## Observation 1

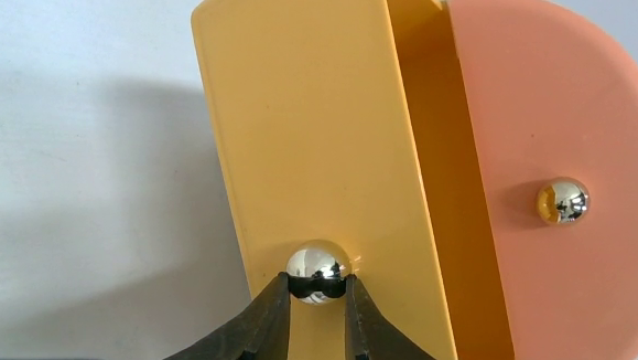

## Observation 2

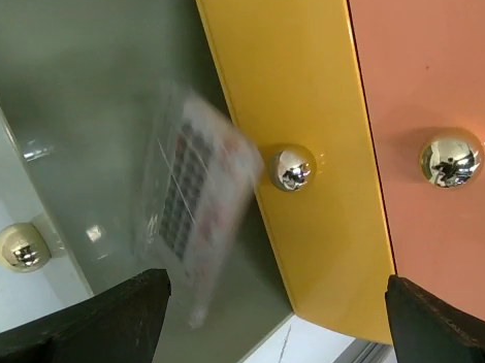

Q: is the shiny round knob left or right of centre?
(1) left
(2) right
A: 1
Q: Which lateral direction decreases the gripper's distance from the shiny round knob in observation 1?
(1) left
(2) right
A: 2
